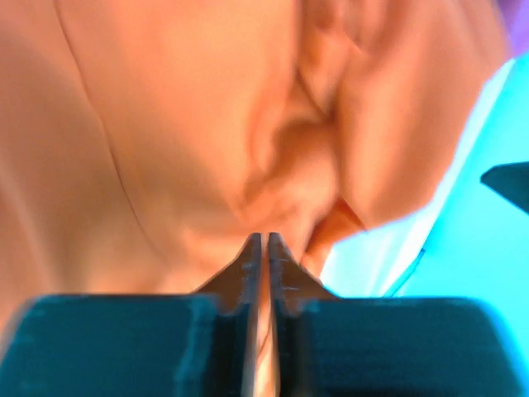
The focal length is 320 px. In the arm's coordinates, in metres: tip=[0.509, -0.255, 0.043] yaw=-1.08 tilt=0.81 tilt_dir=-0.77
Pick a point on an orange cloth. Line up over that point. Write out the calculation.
Orange cloth: at (171, 128)
Spot straight below the gripper: (233, 218)
Error right in the image ≈ -0.022 m
Error up in the image ≈ 0.054 m
Image right, in the arm's axes = (cos(yaw), sin(yaw)) = (cos(-1.08), sin(-1.08)) = (0.471, -0.882)
Image up, in the arm's axes = (-sin(yaw), cos(yaw)) = (0.882, 0.471)
Move = error right · image right + error up · image up = -0.022 · (0.471, -0.882) + 0.054 · (0.882, 0.471) = (0.037, 0.045) m
New position = tip + move = (0.509, -0.255) + (0.037, 0.045) = (0.546, -0.210) m
Distance to move = √(0.037² + 0.045²) = 0.058 m
Lined up before moving (within 0.02 m)? 0.058 ≥ 0.02, so no
